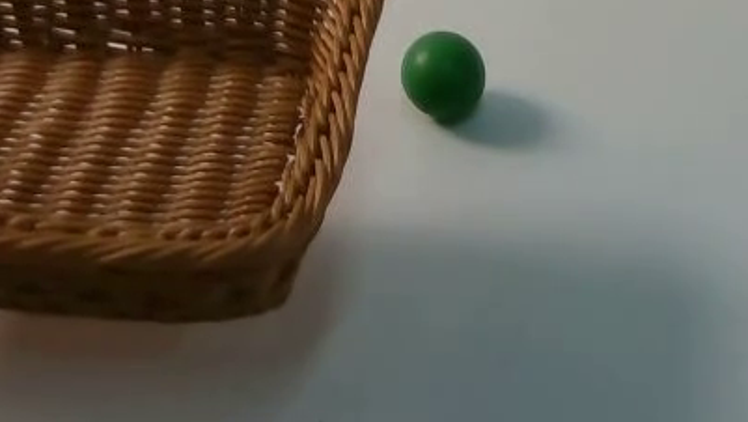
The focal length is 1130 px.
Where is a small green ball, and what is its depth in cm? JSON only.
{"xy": [441, 73], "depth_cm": 56.8}
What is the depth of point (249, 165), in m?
0.474
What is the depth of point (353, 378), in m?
0.487
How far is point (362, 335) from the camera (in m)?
0.502
